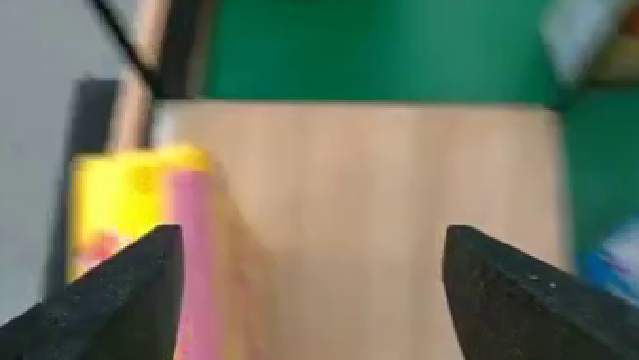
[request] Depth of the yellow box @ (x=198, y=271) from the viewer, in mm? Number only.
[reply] 160
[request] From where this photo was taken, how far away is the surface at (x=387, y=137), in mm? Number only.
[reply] 297
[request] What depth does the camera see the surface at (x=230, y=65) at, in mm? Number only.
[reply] 367
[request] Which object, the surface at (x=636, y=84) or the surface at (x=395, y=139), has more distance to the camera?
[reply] surface at (x=636, y=84)
